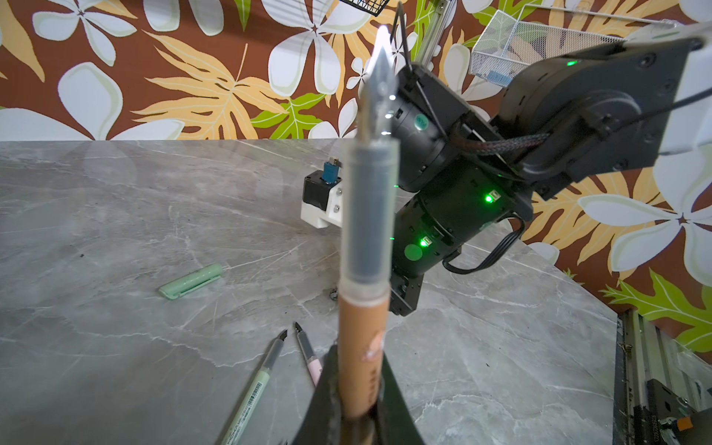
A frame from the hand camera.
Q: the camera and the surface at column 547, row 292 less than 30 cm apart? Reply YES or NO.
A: NO.
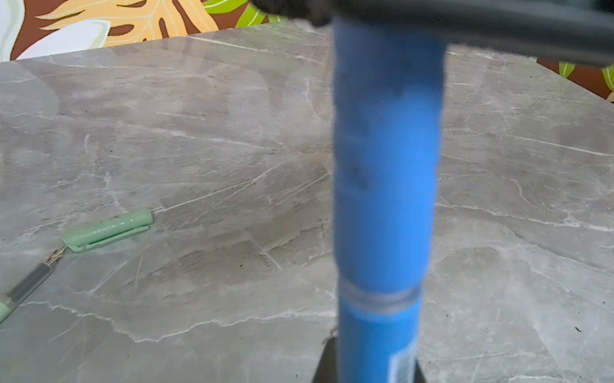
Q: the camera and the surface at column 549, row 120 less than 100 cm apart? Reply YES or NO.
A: YES.
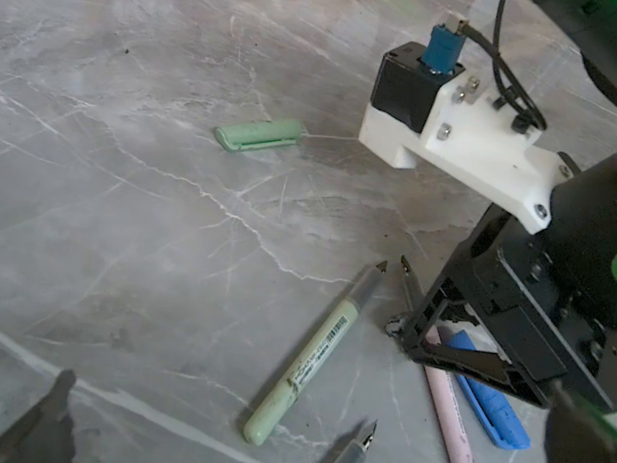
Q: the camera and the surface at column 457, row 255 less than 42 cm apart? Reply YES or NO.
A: YES.
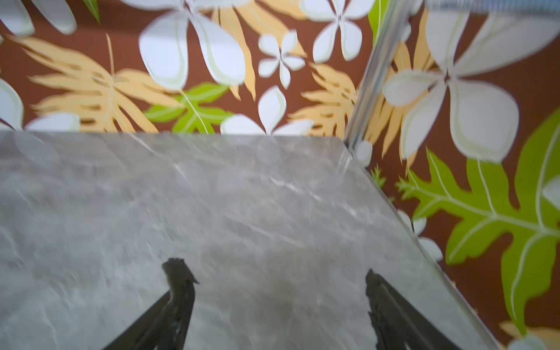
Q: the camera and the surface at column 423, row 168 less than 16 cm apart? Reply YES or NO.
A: NO.
